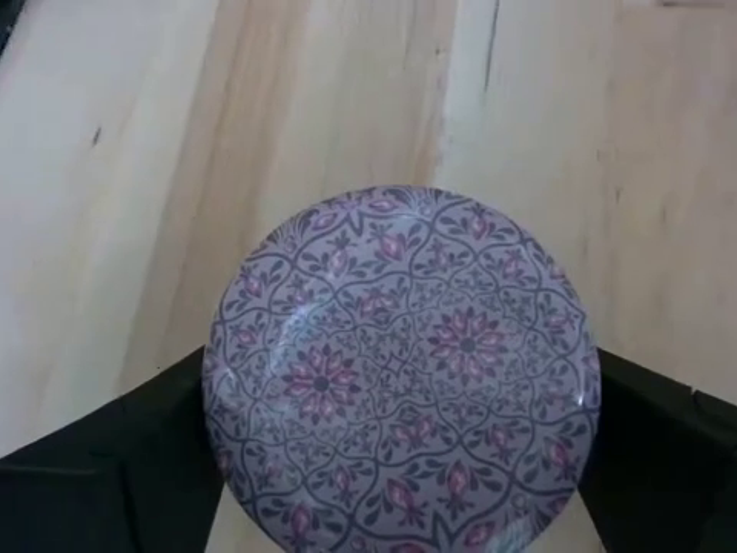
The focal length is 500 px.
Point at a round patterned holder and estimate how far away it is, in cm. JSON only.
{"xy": [403, 390], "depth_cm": 7.4}
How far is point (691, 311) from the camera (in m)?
0.12
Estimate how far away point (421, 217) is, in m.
0.08
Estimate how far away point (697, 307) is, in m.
0.12
